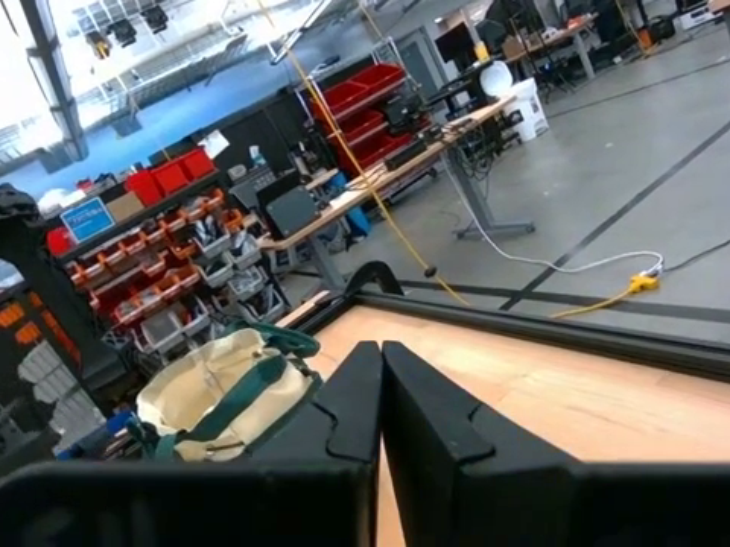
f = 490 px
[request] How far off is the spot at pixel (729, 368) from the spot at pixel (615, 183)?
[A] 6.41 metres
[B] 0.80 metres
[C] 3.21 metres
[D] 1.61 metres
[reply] [C] 3.21 metres
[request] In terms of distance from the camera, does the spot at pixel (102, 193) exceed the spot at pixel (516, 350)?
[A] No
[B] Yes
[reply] [B] Yes
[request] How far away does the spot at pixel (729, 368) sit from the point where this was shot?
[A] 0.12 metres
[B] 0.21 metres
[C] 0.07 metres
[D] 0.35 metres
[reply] [D] 0.35 metres
